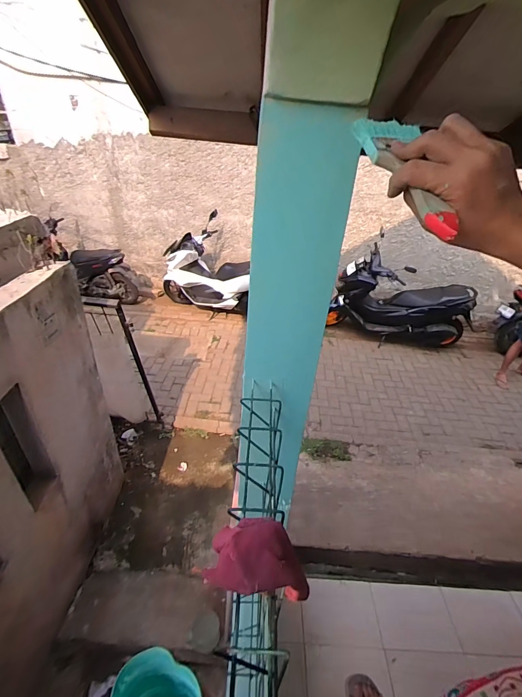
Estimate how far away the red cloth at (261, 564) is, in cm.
59.5
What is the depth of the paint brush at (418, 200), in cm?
33.1
